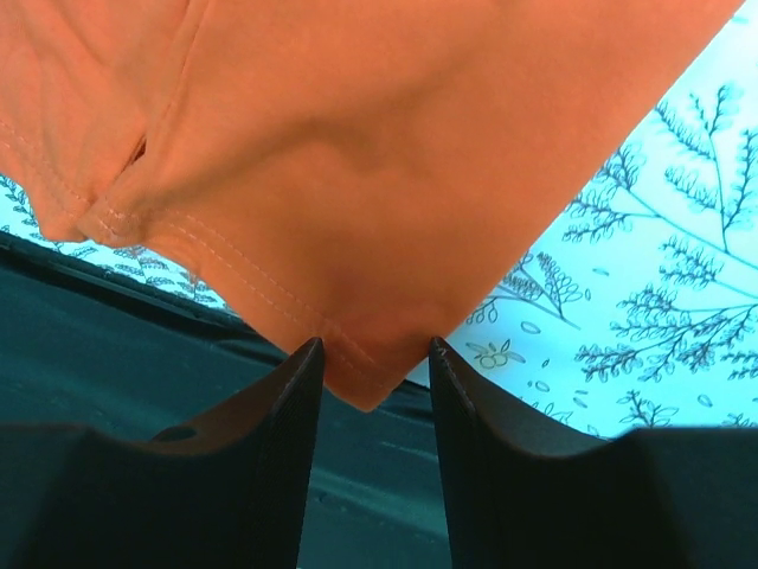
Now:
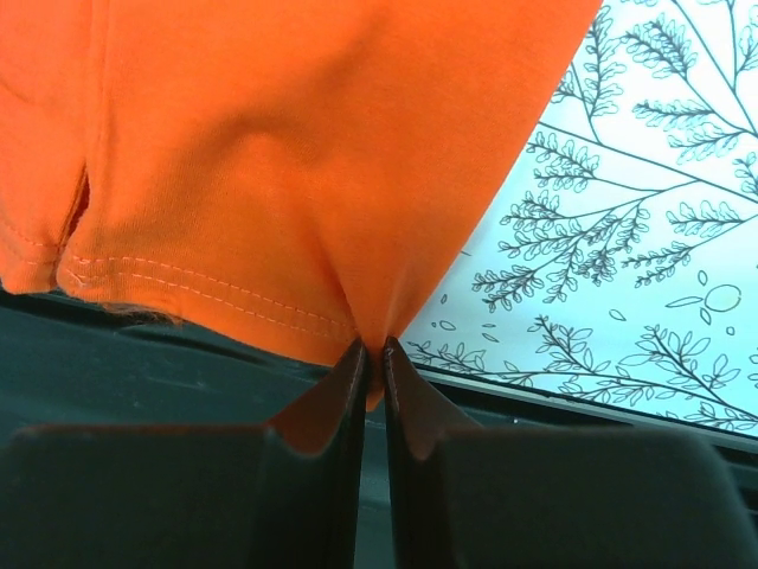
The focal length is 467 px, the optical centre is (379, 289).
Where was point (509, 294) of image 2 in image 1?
[608, 368]
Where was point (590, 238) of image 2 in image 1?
[697, 331]
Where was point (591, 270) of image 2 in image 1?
[690, 359]
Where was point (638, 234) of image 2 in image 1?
[743, 334]
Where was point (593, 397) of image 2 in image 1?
hidden
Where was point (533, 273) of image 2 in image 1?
[635, 353]
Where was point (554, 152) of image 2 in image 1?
[683, 253]
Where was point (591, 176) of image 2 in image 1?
[712, 278]
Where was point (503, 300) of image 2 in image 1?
[601, 372]
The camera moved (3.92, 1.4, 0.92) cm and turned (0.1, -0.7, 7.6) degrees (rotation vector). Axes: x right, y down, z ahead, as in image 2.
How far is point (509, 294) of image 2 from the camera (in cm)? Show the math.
Match in image 1: (608, 368)
Lens distortion: small
With the camera's turn undone = (608, 368) rotated by (-0.1, 0.7, -7.6) degrees = (624, 338)
Parallax in x = 624 - 509 = 115 px
Pixels from centre = 624 - 379 = 245 px
Depth = (focal length * move right - pixels from centre * move ahead) / parallax = (467 * 3.92 - 245 * 0.92) / 115 = (1830.64 - 225.4) / 115 = 1605.24 / 115 = 14.0 cm
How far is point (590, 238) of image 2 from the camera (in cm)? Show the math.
Match in image 1: (697, 331)
Lens distortion: small
With the camera's turn undone = (697, 331) rotated by (-0.1, 0.7, -7.6) degrees = (708, 289)
Parallax in x = 708 - 590 = 118 px
Pixels from centre = 708 - 379 = 329 px
Depth = (focal length * move right - pixels from centre * move ahead) / parallax = (467 * 3.92 - 329 * 0.92) / 118 = (1830.64 - 302.68) / 118 = 1527.96 / 118 = 12.9 cm
